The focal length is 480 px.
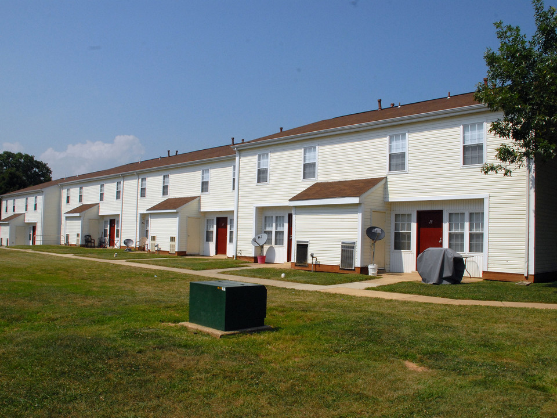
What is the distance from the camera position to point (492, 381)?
17.1 ft

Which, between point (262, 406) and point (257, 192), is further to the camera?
point (257, 192)

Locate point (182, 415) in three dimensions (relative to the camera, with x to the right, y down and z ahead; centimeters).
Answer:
(-86, 185, 428)

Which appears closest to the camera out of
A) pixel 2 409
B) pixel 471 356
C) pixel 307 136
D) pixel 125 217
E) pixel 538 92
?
pixel 2 409

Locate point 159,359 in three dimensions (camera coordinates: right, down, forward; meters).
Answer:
(-1.47, 1.86, 5.94)

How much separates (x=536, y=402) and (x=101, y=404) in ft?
13.7

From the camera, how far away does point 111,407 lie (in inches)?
173

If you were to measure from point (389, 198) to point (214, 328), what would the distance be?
11.6 metres

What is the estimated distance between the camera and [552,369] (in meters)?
5.65

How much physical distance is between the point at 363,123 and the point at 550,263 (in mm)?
8116

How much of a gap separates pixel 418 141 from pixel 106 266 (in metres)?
13.3

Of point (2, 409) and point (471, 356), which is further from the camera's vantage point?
point (471, 356)

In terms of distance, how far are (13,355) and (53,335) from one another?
1.00 metres

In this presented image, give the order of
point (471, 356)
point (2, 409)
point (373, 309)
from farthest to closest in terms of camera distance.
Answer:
1. point (373, 309)
2. point (471, 356)
3. point (2, 409)

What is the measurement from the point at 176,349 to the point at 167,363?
63cm

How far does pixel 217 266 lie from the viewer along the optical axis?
19693 mm

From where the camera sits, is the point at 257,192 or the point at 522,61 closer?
the point at 522,61

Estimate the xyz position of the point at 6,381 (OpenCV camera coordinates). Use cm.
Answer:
(-282, 179, 499)

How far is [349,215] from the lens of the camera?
1744cm

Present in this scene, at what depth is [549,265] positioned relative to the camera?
1540 cm

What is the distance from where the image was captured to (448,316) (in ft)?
29.8

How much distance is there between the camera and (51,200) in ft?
148

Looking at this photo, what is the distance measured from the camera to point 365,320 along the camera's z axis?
847 centimetres
